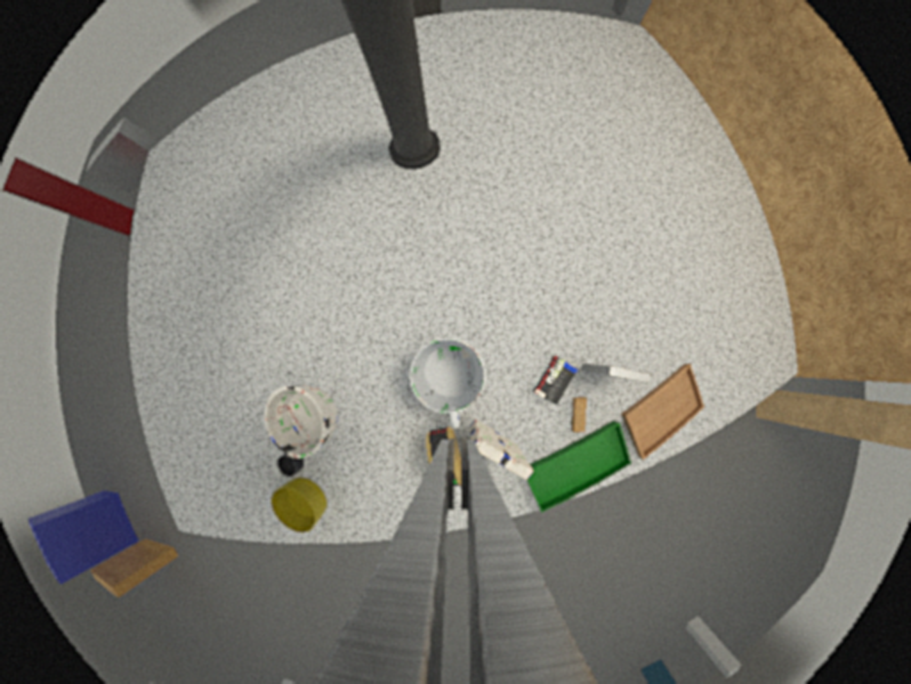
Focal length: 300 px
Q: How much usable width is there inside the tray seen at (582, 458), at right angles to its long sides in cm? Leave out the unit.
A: 7.6
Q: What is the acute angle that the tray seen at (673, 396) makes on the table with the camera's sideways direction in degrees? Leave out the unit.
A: 29
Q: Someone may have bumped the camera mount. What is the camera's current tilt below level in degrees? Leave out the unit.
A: 88
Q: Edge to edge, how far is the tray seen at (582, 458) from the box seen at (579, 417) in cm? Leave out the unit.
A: 1.2
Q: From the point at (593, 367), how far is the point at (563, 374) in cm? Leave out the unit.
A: 4.9
